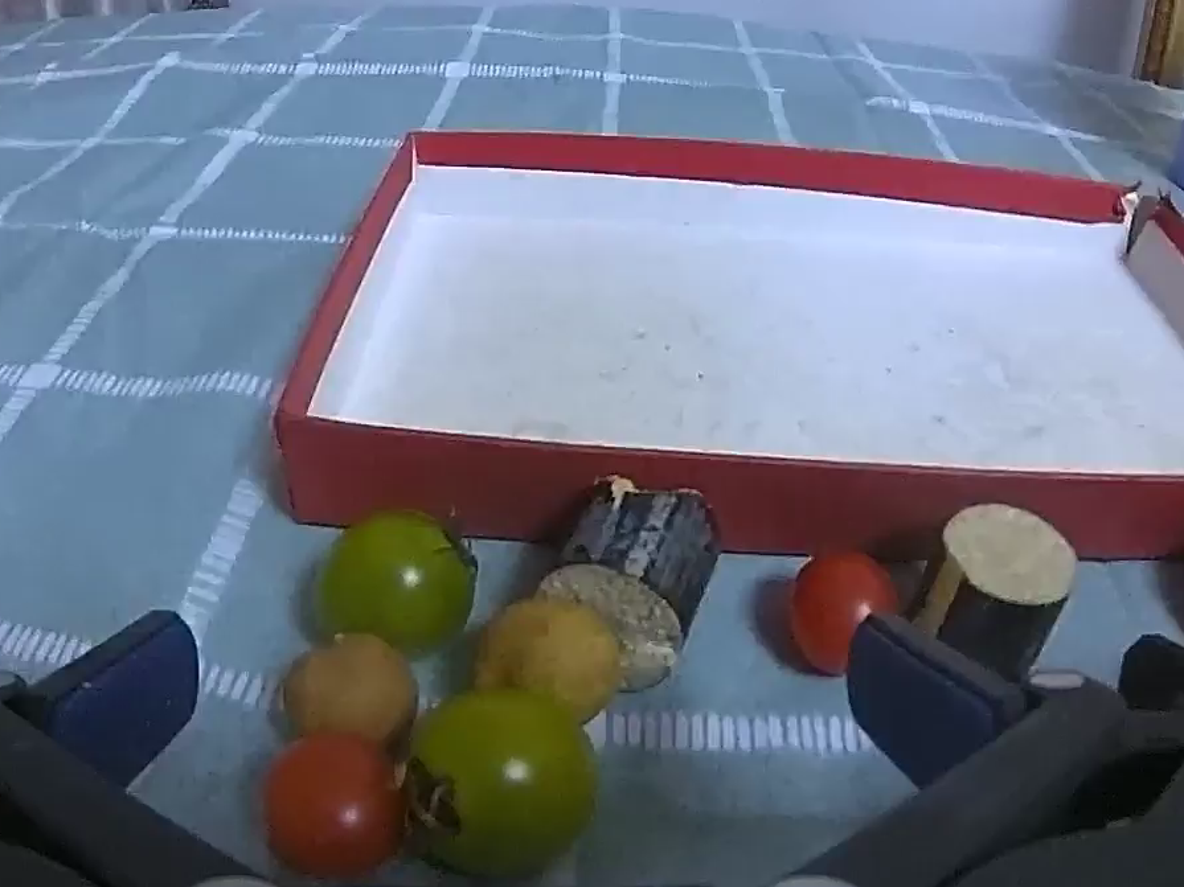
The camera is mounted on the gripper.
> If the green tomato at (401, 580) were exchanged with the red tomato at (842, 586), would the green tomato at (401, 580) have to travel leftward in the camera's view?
no
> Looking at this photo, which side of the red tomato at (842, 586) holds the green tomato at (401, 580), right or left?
left
